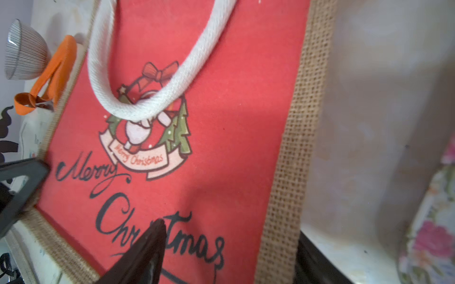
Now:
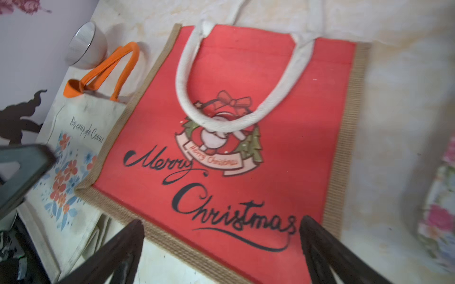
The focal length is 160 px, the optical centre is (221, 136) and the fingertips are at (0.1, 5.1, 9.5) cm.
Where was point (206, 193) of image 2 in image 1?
[129, 205]
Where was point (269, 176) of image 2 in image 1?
[197, 174]
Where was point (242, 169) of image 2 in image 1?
[167, 168]
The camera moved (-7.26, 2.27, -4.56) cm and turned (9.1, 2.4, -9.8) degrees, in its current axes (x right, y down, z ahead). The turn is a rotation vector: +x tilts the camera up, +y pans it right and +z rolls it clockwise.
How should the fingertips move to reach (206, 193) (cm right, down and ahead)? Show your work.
Same point in image 1: (129, 205)
Lens distortion: small
With the camera's turn undone = (129, 205) rotated by (-9.1, -2.4, 9.8) degrees = (98, 220)
Shift in x = 98 − 206 = -108 px
Pixels from centre = 98 − 221 = -123 px
Depth = (focal length × move right − pixels from centre × move ahead) / shift = (160 × (-7.26) − (-123) × (-4.56)) / (-108) = (-1161.6 − 560.88) / (-108) = -1722.48 / (-108) = 15.9 cm
Right of the camera ≈ -1.5 cm
Down from the camera ≈ 5.3 cm
From the fingertips = (right, down, depth) − fingertips = (-1.5, 5.3, 15.9) − (0.1, 5.1, 9.5) = (-1.6, 0.2, 6.4) cm
Between the fingers? no
